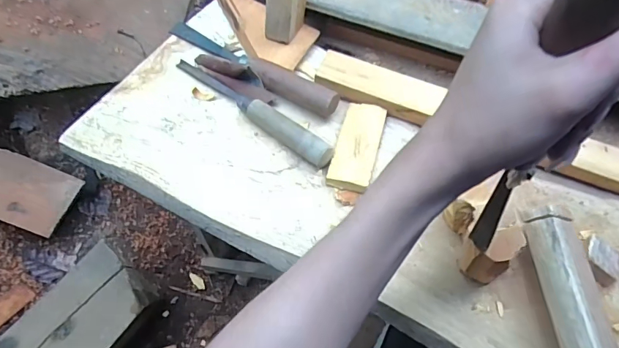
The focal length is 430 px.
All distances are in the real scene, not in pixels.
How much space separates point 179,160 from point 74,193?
0.702 metres

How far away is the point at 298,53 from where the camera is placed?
0.558 metres

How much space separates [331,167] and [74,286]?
24.88 inches

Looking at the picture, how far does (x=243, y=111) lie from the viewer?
52.1 centimetres

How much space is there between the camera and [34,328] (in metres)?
0.792

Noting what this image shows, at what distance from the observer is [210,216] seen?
46.4 cm

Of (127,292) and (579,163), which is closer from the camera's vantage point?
(579,163)

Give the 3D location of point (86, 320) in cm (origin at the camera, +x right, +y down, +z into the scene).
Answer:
(-42.2, 27.8, 81.4)

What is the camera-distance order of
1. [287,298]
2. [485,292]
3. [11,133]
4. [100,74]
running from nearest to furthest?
1. [287,298]
2. [485,292]
3. [100,74]
4. [11,133]

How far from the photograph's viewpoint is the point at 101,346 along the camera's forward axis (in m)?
0.806

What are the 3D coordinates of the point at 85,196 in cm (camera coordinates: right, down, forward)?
(-57.8, 5.8, 110.8)

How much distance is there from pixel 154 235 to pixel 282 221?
73.4 cm

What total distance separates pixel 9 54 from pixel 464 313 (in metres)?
1.020

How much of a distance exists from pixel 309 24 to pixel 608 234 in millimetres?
441

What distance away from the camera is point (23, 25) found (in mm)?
961

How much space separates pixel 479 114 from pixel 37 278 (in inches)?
44.57

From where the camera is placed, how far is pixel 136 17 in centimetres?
98.3

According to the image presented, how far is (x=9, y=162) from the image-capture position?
996mm

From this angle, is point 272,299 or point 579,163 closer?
point 272,299

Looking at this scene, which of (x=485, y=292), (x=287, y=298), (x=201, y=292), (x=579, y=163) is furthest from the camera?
(x=201, y=292)

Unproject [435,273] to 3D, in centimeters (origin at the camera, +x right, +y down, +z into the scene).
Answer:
(13.0, 10.2, 44.3)

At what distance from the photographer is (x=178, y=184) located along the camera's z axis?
48.1 cm

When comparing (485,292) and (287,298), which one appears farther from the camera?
(485,292)
